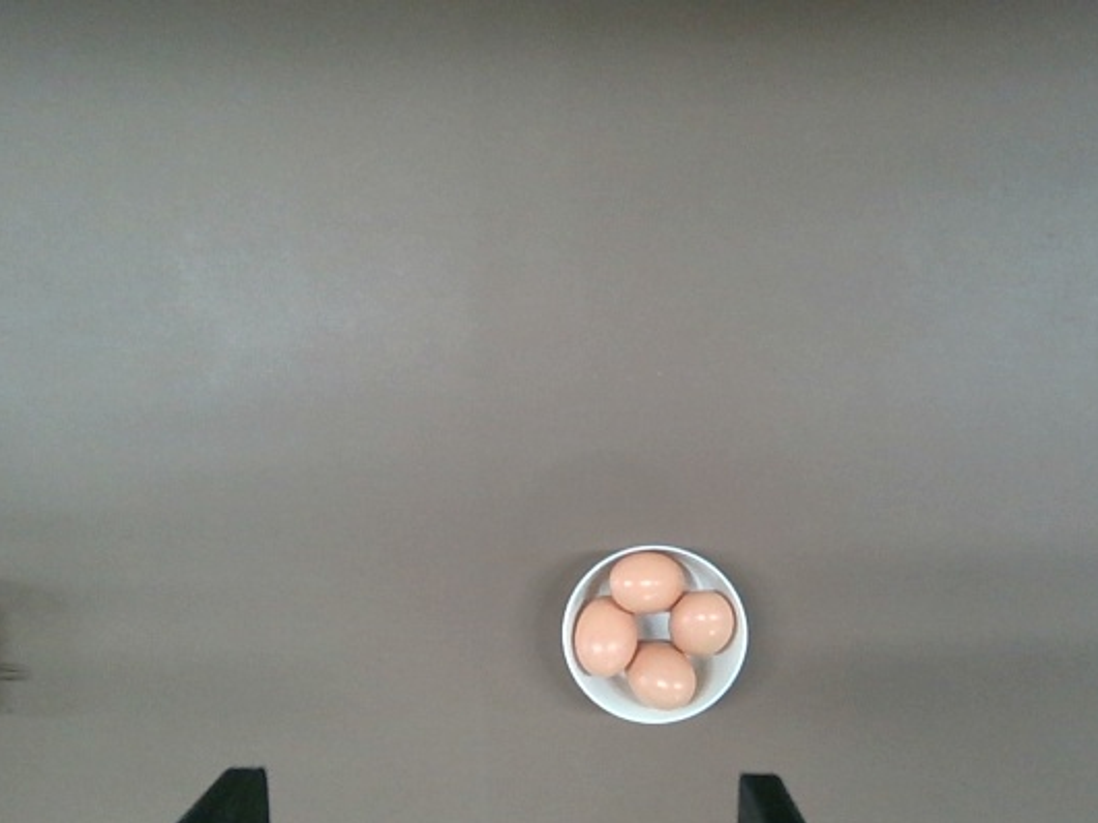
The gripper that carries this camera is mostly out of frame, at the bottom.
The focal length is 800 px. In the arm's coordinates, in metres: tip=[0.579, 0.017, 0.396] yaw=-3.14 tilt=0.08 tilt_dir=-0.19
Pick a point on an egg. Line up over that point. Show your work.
Egg: pixel (648, 580)
Where the gripper would land: (585, 527)
Gap right in the picture: about 0.042 m
Gap up in the picture: about -0.027 m
Picture right, in the arm's axes = (cos(yaw), sin(yaw)) = (cos(-3.14), sin(-3.14)) = (-1.000, -0.002)
Picture up, in the arm's axes = (-sin(yaw), cos(yaw)) = (0.002, -1.000)
Move = gap right * picture right + gap up * picture up = 0.042 * (-1.000, -0.002) + (-0.027) * (0.002, -1.000) = (-0.042, 0.027) m
Target = tip + move = (0.579, 0.017) + (-0.042, 0.027) = (0.537, 0.044) m
Length of the move = sqrt((-0.042)^2 + 0.027^2) = 0.050 m
Lined up before moving (within 0.02 m)? 0.050 >= 0.02, so no
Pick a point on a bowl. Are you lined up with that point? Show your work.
Bowl: pixel (716, 671)
Where the gripper would land: (585, 527)
Gap right in the picture: about 0.088 m
Gap up in the picture: about -0.091 m
Picture right, in the arm's axes = (cos(yaw), sin(yaw)) = (cos(-3.14), sin(-3.14)) = (-1.000, -0.002)
Picture up, in the arm's axes = (-sin(yaw), cos(yaw)) = (0.002, -1.000)
Move = gap right * picture right + gap up * picture up = 0.088 * (-1.000, -0.002) + (-0.091) * (0.002, -1.000) = (-0.088, 0.091) m
Target = tip + move = (0.579, 0.017) + (-0.088, 0.091) = (0.491, 0.108) m
Length of the move = sqrt((-0.088)^2 + 0.091^2) = 0.127 m
Lined up (within 0.02 m)? 0.127 >= 0.02, so no
